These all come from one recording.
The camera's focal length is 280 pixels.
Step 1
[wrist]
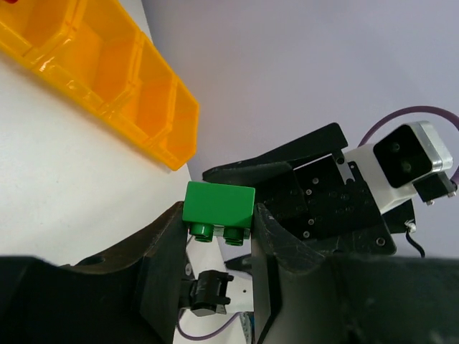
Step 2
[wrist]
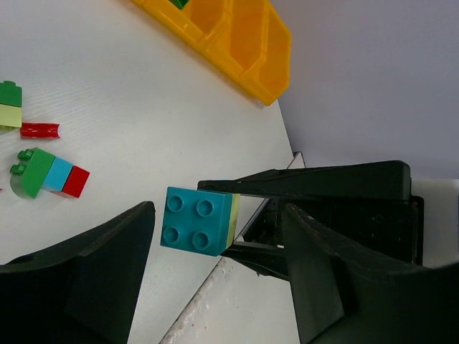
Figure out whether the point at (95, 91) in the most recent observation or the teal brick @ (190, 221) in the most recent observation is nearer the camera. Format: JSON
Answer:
{"result": "teal brick @ (190, 221) in the most recent observation"}
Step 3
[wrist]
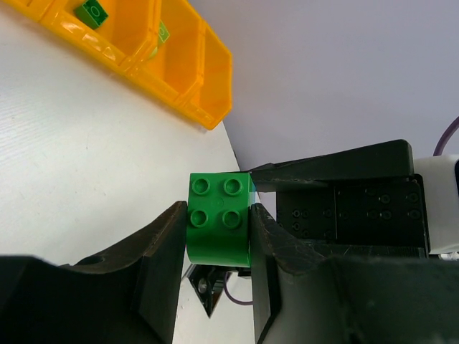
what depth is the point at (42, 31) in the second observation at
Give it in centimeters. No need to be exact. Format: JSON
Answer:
{"result_cm": 30}
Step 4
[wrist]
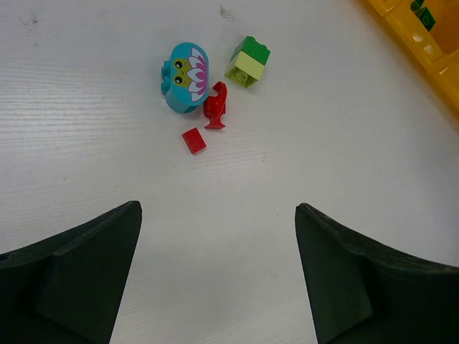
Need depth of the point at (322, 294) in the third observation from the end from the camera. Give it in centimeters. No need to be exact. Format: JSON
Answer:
{"result_cm": 9}
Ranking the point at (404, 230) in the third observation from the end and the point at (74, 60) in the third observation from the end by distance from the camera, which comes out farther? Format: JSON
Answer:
{"result": "point at (74, 60) in the third observation from the end"}
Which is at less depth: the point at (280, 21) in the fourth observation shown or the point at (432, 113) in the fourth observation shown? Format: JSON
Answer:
{"result": "point at (280, 21) in the fourth observation shown"}
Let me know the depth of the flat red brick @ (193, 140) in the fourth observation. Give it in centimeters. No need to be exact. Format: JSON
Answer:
{"result_cm": 29}
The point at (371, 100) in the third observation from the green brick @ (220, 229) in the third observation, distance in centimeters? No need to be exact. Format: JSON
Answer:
{"result_cm": 61}
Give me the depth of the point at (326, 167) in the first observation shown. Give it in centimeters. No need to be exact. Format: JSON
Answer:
{"result_cm": 24}
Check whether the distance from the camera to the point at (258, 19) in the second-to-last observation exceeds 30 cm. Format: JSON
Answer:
{"result": true}
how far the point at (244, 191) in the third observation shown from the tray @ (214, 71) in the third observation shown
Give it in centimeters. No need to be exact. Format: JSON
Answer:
{"result_cm": 54}
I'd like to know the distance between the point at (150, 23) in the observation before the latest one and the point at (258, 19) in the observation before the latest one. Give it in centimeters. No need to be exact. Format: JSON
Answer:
{"result_cm": 32}
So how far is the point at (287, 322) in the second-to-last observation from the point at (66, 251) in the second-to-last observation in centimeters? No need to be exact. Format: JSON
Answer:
{"result_cm": 35}
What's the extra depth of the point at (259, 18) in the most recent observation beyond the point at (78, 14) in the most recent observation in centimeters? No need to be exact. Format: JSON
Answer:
{"result_cm": 8}
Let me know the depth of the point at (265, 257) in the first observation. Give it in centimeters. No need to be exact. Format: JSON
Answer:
{"result_cm": 8}
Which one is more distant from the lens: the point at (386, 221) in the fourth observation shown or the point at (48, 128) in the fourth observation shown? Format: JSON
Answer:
{"result": "point at (386, 221) in the fourth observation shown"}
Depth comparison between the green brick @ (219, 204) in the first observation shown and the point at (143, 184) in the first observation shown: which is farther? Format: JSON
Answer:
{"result": "point at (143, 184) in the first observation shown"}
